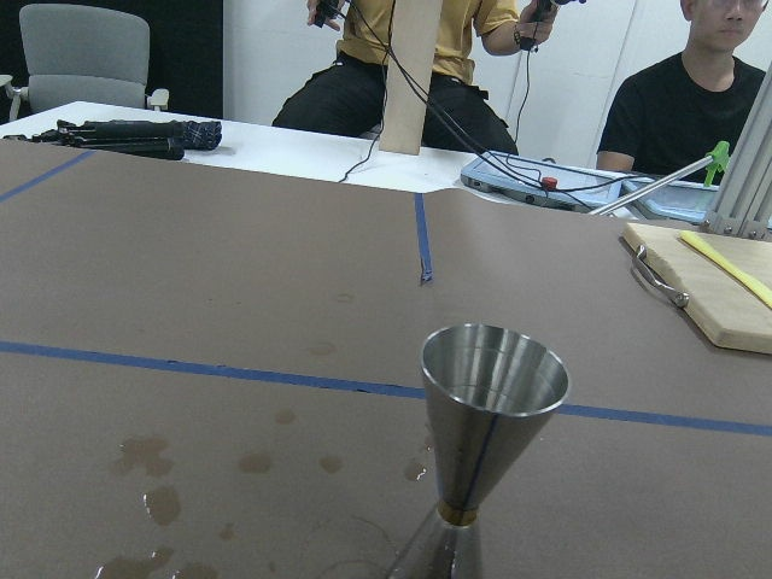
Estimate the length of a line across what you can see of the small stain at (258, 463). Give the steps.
True size ≈ 1.6 cm
Endpoints: (239, 463), (272, 463)
Size in the image = 272 − 239 = 33 px
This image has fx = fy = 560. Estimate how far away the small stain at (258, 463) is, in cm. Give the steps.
Distance from the camera = focal length × true size / size in the image = 560 × 1.6 / 33 = 27.2 cm
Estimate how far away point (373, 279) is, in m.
0.478
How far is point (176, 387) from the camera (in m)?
0.326
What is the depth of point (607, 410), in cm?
35.8
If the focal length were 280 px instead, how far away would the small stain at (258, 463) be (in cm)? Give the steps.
Distance from the camera = focal length × true size / size in the image = 280 × 1.6 / 33 = 13.6 cm
